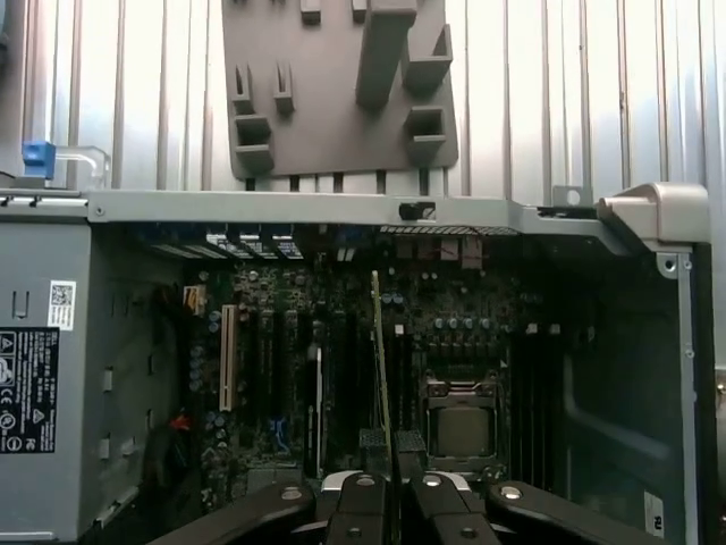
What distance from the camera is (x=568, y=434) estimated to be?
38.4 centimetres

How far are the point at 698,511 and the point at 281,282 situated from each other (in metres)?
0.32

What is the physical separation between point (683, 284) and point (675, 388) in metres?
0.06

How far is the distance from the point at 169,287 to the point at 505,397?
0.29m

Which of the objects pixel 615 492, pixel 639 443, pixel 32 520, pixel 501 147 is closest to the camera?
pixel 32 520

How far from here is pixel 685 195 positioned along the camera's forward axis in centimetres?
25.5

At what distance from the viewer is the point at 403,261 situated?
1.267 feet

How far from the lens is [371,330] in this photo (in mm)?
384

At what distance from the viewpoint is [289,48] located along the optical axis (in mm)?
409

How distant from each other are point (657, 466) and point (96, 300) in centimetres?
35.0

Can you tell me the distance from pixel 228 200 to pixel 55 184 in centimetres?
11.4

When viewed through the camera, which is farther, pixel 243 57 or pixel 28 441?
pixel 243 57

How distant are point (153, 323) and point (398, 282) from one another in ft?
0.64

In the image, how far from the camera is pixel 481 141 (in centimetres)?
42.3

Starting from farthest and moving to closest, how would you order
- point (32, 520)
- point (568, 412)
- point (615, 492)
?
1. point (568, 412)
2. point (615, 492)
3. point (32, 520)

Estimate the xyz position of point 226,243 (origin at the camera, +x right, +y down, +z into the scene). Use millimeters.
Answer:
(-88, -23, 295)

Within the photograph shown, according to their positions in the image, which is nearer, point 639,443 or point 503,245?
point 639,443

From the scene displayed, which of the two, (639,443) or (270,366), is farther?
(270,366)

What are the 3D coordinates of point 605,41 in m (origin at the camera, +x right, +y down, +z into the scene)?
(0.241, -0.234, 0.438)

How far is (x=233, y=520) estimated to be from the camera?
0.10 meters

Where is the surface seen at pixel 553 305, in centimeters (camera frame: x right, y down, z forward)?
(17.0, 2.4, 39.7)

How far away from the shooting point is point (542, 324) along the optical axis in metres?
0.39

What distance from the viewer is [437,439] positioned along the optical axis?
379mm
